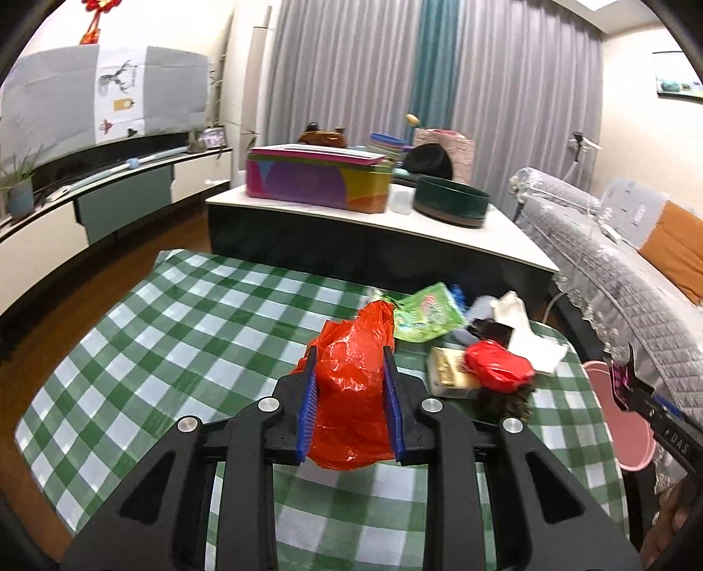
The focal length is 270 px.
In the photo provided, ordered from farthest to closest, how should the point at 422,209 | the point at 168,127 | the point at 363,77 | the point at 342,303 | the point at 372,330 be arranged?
the point at 363,77 → the point at 168,127 → the point at 422,209 → the point at 342,303 → the point at 372,330

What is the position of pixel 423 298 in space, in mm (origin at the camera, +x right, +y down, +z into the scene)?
(97, 17, 357)

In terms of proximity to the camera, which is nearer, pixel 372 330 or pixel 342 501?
pixel 372 330

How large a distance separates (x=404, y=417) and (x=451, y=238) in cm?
33.3

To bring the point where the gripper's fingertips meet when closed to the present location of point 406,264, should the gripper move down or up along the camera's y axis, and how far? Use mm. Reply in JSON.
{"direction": "up", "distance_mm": 67}

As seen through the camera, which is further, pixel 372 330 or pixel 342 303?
pixel 342 303

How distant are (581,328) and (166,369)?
1.185m

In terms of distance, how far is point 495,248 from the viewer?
35.5cm

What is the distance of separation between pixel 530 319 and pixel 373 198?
327 millimetres

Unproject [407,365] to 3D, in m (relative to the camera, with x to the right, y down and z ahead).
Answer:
(0.061, 0.087, 0.285)

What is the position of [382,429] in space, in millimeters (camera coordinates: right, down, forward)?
(14, 66, 112)

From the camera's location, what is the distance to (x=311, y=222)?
1.251ft

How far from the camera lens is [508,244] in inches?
15.16

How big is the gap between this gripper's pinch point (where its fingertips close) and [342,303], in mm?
237

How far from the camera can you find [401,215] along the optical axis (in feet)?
1.360

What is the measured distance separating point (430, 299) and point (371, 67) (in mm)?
2175

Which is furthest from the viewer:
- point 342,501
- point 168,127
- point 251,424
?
point 168,127

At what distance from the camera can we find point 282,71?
1703 millimetres

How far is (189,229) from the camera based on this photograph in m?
1.335

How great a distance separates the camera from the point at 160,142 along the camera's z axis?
1047mm

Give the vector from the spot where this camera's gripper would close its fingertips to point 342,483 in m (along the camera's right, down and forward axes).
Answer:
(-0.007, 0.117, 0.038)

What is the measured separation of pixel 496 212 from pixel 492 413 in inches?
21.63

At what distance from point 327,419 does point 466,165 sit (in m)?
0.908

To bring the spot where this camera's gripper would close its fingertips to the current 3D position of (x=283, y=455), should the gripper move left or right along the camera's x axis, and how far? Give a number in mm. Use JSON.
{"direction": "left", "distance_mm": 18}

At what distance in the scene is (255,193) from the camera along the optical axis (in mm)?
416

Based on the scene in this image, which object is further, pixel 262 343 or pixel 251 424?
pixel 262 343

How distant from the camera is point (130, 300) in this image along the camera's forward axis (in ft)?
0.915
